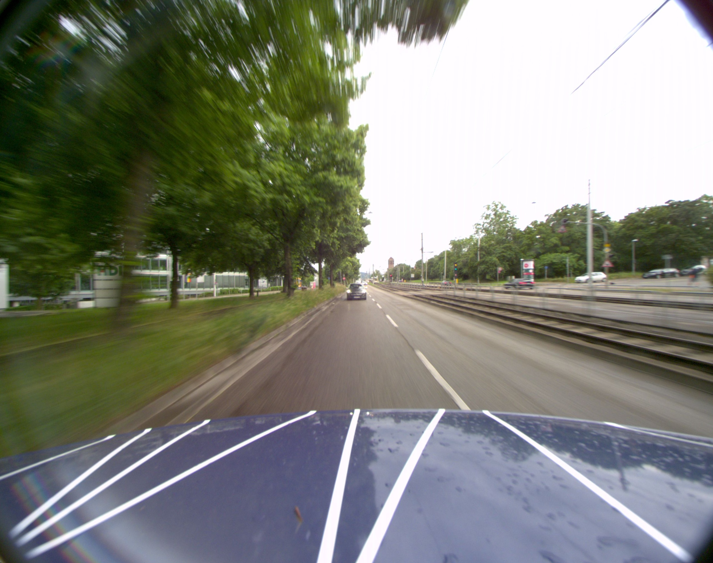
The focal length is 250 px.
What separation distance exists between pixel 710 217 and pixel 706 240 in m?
5.29

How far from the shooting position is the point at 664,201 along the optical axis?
4499 cm

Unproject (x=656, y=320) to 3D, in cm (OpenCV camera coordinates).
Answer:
(897, 108, 752)

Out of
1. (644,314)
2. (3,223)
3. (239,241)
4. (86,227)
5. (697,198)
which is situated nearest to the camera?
(3,223)

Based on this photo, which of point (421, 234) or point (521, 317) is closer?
point (521, 317)

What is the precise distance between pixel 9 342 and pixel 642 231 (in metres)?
72.6

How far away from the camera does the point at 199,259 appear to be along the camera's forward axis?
19.2 meters

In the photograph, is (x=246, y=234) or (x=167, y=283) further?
(x=167, y=283)

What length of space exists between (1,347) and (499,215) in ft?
246

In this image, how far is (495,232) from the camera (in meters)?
65.8

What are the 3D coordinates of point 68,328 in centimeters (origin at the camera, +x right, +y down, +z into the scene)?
(-1041, 160, 902)

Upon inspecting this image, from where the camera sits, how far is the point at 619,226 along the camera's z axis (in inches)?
2002

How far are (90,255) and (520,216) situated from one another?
71026 mm

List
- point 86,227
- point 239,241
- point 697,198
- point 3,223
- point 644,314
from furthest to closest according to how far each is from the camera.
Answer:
point 697,198, point 239,241, point 86,227, point 644,314, point 3,223

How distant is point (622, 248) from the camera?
4948 cm

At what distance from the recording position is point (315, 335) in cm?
806

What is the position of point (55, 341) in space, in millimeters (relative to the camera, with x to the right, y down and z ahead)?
(-8314, 1559, 6887)

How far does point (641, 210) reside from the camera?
46105 mm

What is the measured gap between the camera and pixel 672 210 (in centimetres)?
4231

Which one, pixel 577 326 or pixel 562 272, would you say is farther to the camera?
pixel 562 272

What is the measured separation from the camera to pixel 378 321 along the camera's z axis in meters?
9.62

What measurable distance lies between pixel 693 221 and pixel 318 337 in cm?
6566

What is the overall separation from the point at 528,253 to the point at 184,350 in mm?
58645
